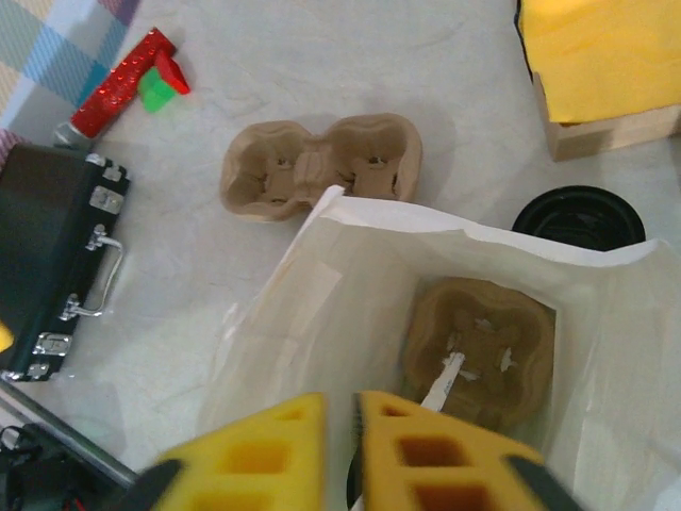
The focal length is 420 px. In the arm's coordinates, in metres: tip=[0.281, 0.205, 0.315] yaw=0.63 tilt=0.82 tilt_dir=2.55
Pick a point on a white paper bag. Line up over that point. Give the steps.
White paper bag: pixel (318, 309)
Where the gripper would land: (455, 393)
Offset right in the picture ≈ -0.042 m
Offset up in the picture ≈ 0.041 m
Picture right, in the arm's axes = (cos(yaw), sin(yaw)) = (cos(0.63), sin(0.63)) = (0.808, 0.589)
Picture up, in the arm's axes = (-sin(yaw), cos(yaw)) = (-0.589, 0.808)
Move = offset right × picture right + offset up × picture up = -0.042 × (0.808, 0.589) + 0.041 × (-0.589, 0.808) = (-0.058, 0.008) m
Goal = tip + move = (0.281, 0.205) + (-0.058, 0.008) = (0.223, 0.213) m
Length of the move = √((-0.058)² + 0.008²) = 0.059 m
Lined up before moving (within 0.02 m)? 0.059 ≥ 0.02, so no
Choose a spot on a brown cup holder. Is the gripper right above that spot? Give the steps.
Brown cup holder: pixel (501, 329)
Where the gripper would land: (455, 393)
Offset right in the picture ≈ 0.040 m
Offset up in the picture ≈ 0.052 m
Picture right, in the arm's axes = (cos(yaw), sin(yaw)) = (cos(0.63), sin(0.63)) = (0.808, 0.589)
Picture up, in the arm's axes = (-sin(yaw), cos(yaw)) = (-0.589, 0.808)
Move = offset right × picture right + offset up × picture up = 0.040 × (0.808, 0.589) + 0.052 × (-0.589, 0.808) = (0.002, 0.066) m
Goal = tip + move = (0.281, 0.205) + (0.002, 0.066) = (0.283, 0.271) m
Length of the move = √(0.002² + 0.066²) = 0.066 m
Lined up (within 0.02 m)? 0.066 ≥ 0.02, so no
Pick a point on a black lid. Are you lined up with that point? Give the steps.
Black lid: pixel (580, 217)
Where the gripper would land: (455, 393)
Offset right in the picture ≈ 0.108 m
Offset up in the picture ≈ 0.131 m
Picture right, in the arm's axes = (cos(yaw), sin(yaw)) = (cos(0.63), sin(0.63)) = (0.808, 0.589)
Picture up, in the arm's axes = (-sin(yaw), cos(yaw)) = (-0.589, 0.808)
Move = offset right × picture right + offset up × picture up = 0.108 × (0.808, 0.589) + 0.131 × (-0.589, 0.808) = (0.010, 0.169) m
Goal = tip + move = (0.281, 0.205) + (0.010, 0.169) = (0.291, 0.374) m
Length of the move = √(0.010² + 0.169²) = 0.169 m
Lined up (within 0.02 m)? 0.169 ≥ 0.02, so no
